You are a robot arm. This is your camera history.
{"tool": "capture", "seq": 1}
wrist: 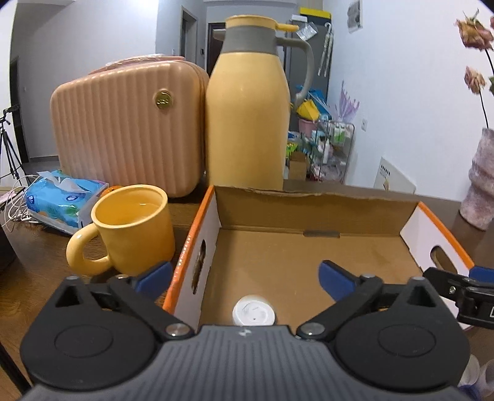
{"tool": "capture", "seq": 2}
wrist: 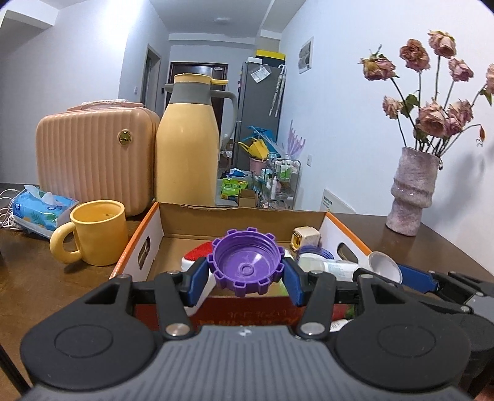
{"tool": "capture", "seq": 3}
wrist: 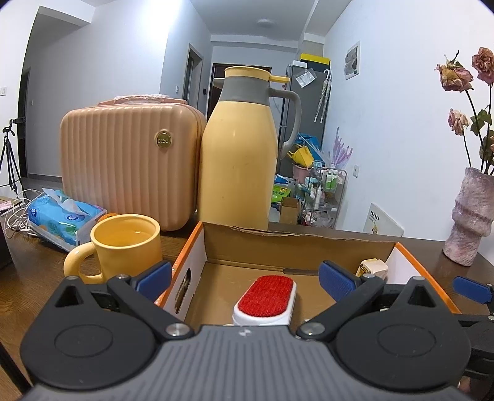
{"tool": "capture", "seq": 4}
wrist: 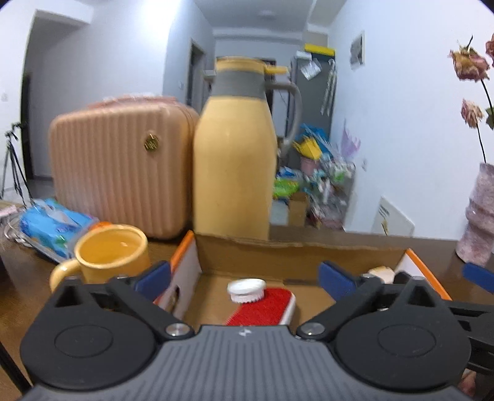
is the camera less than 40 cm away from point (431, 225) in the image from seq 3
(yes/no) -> No.
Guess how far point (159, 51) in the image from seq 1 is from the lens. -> Approx. 202.4 cm.
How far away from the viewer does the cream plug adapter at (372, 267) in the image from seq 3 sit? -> Approx. 30.3 cm.
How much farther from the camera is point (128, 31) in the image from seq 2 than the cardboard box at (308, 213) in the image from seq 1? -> 151.6 cm.
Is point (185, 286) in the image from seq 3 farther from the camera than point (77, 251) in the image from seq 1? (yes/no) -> Yes.
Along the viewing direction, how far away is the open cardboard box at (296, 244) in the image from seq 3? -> Approx. 33.4 cm.
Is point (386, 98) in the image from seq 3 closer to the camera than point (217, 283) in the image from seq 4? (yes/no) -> No.
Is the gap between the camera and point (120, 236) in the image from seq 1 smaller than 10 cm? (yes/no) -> No.
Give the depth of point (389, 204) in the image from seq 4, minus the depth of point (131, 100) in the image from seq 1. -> 88.3 cm.
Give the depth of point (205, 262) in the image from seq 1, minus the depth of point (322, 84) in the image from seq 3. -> -225.5 cm.
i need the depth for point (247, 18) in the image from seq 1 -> Approx. 25.1 cm.
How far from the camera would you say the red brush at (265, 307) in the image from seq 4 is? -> Approx. 22.1 cm.
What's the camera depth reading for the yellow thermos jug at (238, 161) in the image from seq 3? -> Approx. 36.2 cm.
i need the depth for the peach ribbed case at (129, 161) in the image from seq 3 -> Approx. 35.7 cm.
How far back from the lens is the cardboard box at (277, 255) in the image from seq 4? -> Approx. 30.3 cm.
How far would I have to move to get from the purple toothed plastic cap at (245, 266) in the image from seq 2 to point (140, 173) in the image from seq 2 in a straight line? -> Approx. 35.4 cm.
